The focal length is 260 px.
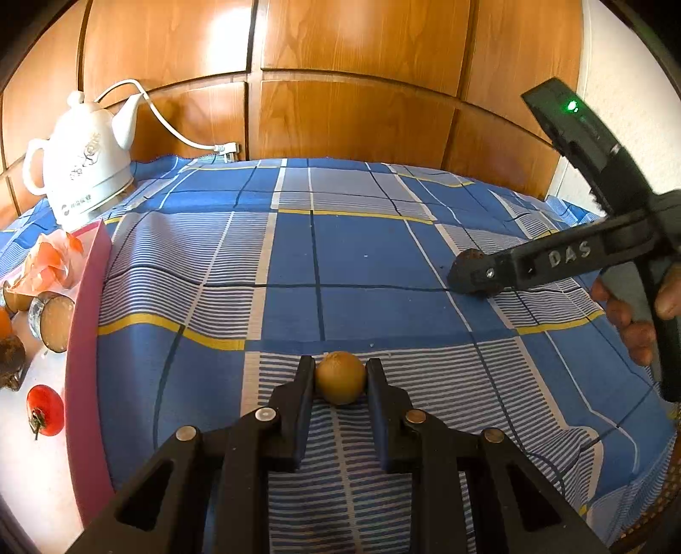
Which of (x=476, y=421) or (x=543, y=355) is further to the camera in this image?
(x=543, y=355)

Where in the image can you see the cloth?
[362,255]

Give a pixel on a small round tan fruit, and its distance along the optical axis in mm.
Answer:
[340, 377], 104 mm

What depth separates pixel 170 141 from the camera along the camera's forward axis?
34.4cm

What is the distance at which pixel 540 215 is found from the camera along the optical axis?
39.6cm

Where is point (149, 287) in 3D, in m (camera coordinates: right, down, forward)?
(-0.115, -0.006, 0.130)

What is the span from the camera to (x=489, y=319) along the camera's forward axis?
0.167m

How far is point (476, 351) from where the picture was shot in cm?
14.4

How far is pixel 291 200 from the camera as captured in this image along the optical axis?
0.263 meters

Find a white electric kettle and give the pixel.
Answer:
(85, 170)

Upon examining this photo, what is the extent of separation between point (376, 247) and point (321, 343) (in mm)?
109

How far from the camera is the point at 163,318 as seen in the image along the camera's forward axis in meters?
0.117

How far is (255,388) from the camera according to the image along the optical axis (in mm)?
112

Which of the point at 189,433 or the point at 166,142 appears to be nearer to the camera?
the point at 189,433

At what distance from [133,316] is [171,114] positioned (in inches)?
16.92

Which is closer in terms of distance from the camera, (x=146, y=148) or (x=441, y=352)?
(x=441, y=352)

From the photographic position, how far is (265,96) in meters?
0.334

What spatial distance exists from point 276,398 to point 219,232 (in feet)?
0.563

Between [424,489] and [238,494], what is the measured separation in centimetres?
4.2

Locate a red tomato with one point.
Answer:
(44, 410)

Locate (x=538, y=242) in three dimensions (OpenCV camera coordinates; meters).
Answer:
(0.092, -0.025, 0.093)

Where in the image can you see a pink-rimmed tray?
(83,341)
